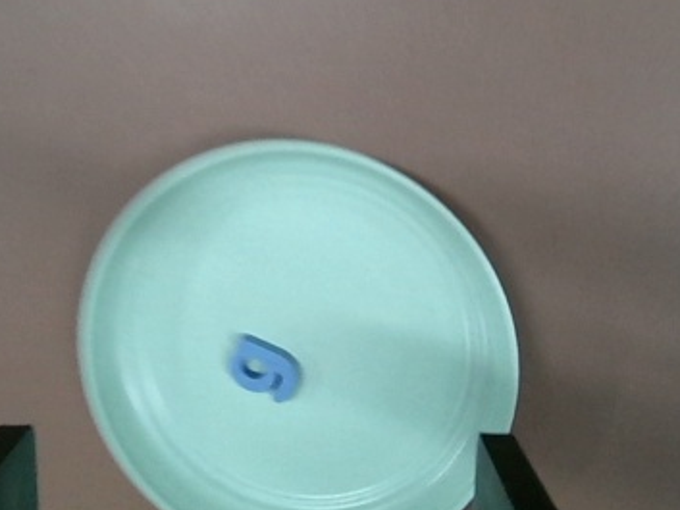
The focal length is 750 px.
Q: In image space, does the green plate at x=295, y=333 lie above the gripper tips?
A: yes
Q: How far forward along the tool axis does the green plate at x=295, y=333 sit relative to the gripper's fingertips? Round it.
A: 19 cm
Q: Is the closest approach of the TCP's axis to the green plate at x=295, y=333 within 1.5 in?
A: yes
